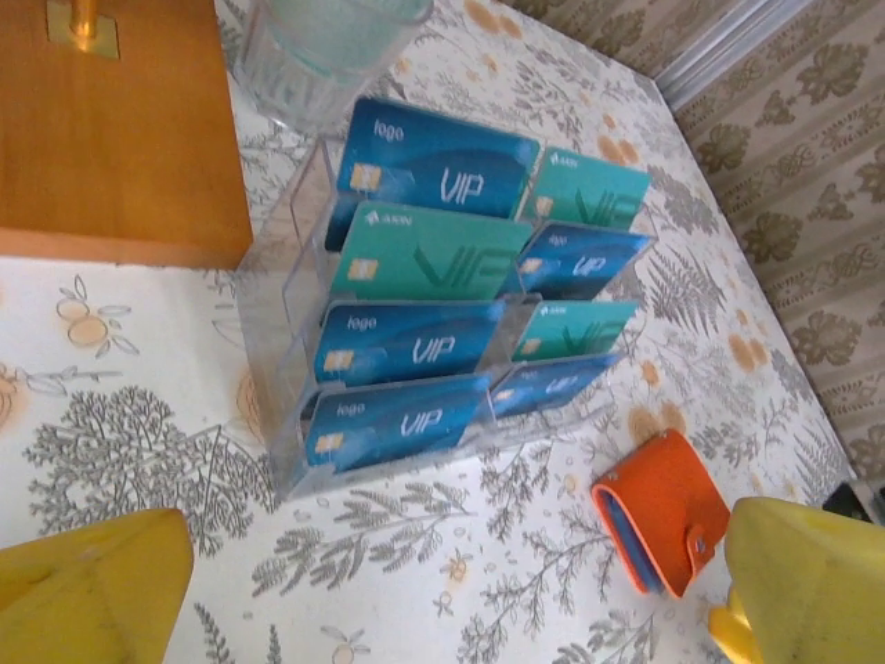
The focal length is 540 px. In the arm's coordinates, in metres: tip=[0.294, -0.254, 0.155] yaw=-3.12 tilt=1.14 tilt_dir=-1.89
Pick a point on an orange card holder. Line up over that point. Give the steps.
Orange card holder: at (661, 508)
Going straight down, the gripper lands at: (227, 606)
Error right in the picture ≈ 0.238 m
Error up in the picture ≈ 0.064 m
Picture right, in the arm's axes = (cos(yaw), sin(yaw)) = (cos(-3.12), sin(-3.12)) = (-1.000, -0.022)
Picture up, in the arm's axes = (-sin(yaw), cos(yaw)) = (0.022, -1.000)
Move = error right * picture right + error up * picture up = 0.238 * (-1.000, -0.022) + 0.064 * (0.022, -1.000) = (-0.237, -0.069) m
New position = tip + move = (0.294, -0.254) + (-0.237, -0.069) = (0.057, -0.323) m
Distance to move = sqrt((-0.237)^2 + (-0.069)^2) = 0.247 m
Already lined up (within 0.02 m)? 0.247 >= 0.02, so no
